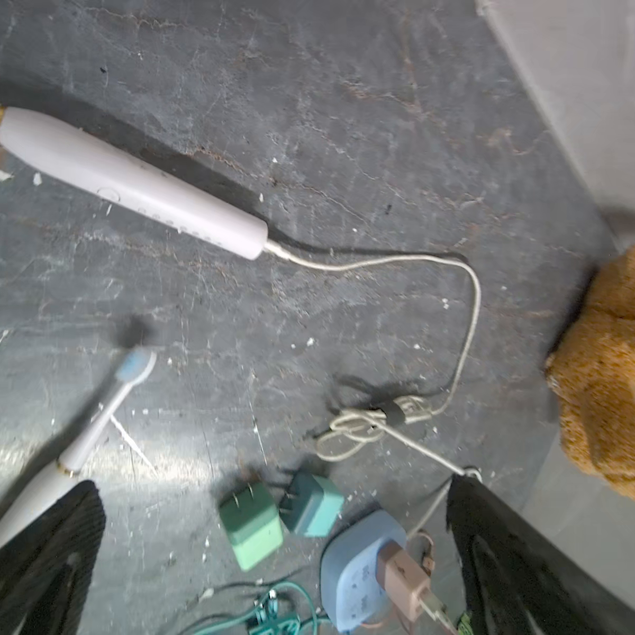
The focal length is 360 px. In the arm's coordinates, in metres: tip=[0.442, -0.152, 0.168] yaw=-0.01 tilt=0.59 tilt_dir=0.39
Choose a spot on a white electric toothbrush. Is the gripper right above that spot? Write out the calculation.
White electric toothbrush: at (62, 151)
Going straight down, the gripper lands at: (149, 336)
Offset right in the picture ≈ -0.034 m
Offset up in the picture ≈ 0.097 m
Picture right, in the arm's axes = (cos(yaw), sin(yaw)) = (cos(-0.01), sin(-0.01)) = (1.000, -0.010)
Picture up, in the arm's axes = (-sin(yaw), cos(yaw)) = (0.010, 1.000)
Move = offset right × picture right + offset up × picture up = -0.034 × (1.000, -0.010) + 0.097 × (0.010, 1.000) = (-0.033, 0.097) m
New position = tip + move = (0.442, -0.152) + (-0.033, 0.097) = (0.409, -0.055) m
Distance to move = √((-0.033)² + 0.097²) = 0.102 m
Lined up (within 0.02 m)? 0.102 ≥ 0.02, so no
